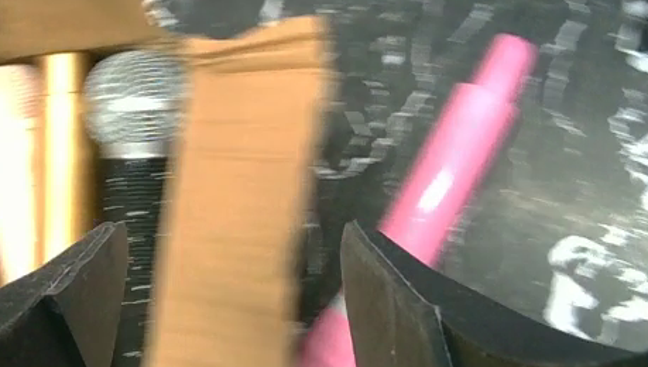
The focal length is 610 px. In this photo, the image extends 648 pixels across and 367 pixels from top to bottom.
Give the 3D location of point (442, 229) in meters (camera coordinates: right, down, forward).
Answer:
(0.061, 0.024, 0.338)

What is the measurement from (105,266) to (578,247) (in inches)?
10.81

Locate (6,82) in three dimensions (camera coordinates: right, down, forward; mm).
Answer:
(-161, -51, 290)

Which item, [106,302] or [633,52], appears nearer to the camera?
[106,302]

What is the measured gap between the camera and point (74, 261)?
0.359ft

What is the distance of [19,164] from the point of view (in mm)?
289

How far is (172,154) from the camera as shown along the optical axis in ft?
0.87

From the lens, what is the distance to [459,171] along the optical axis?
33.7 centimetres

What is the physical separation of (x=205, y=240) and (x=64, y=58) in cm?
12.0

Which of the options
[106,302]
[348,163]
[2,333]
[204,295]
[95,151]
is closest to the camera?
[2,333]

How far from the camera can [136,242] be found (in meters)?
0.27

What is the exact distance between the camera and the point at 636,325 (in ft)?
1.06

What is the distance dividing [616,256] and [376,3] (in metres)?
0.20

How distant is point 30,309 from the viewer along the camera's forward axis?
3.36 inches

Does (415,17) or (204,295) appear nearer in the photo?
(204,295)

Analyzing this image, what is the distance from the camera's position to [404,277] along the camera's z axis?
0.350 ft

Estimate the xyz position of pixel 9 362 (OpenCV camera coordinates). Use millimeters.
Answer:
(-39, 22, 72)

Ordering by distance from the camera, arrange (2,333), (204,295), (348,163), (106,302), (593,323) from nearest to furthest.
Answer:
(2,333)
(106,302)
(204,295)
(593,323)
(348,163)

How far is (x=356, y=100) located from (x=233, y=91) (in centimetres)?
14.0

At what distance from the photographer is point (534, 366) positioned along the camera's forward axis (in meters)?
0.06

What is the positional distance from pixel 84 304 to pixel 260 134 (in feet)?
0.48

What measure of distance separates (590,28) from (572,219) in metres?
0.10
